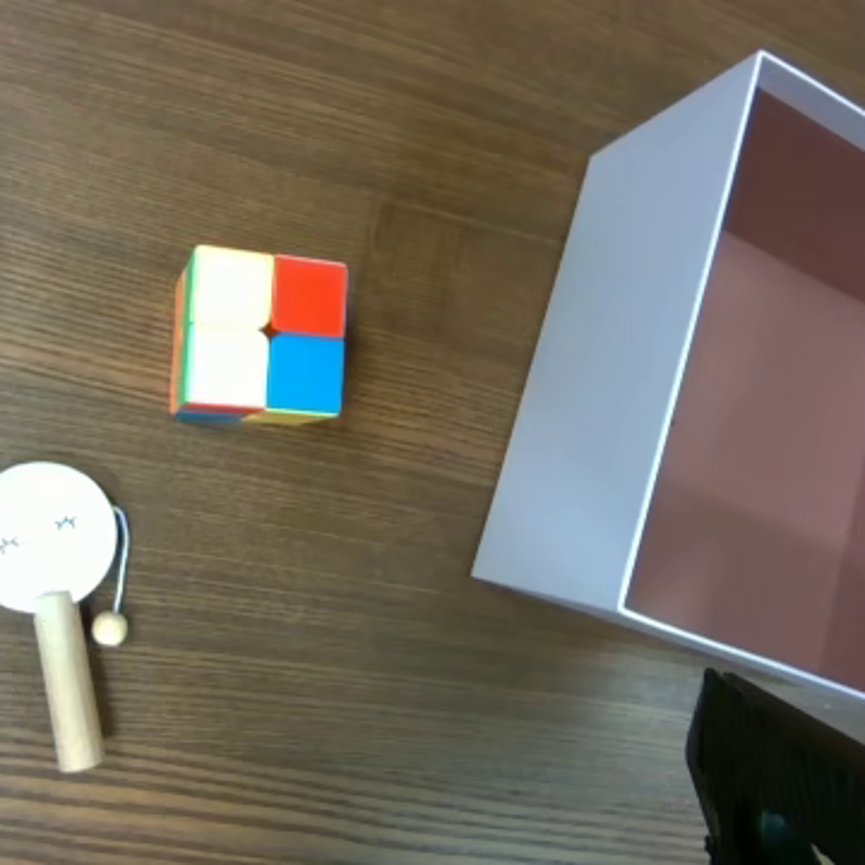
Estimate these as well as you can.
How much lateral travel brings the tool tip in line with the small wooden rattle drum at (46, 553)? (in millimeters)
Maybe 92 millimeters left.
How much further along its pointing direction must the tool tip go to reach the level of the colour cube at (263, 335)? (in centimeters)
Approx. 16.3 centimeters.
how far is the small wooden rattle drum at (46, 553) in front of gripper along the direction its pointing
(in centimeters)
About 14.6 centimeters.
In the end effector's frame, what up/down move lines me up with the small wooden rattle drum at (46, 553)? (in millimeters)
You'd move 79 millimeters down.
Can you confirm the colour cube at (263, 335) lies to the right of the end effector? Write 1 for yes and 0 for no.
0
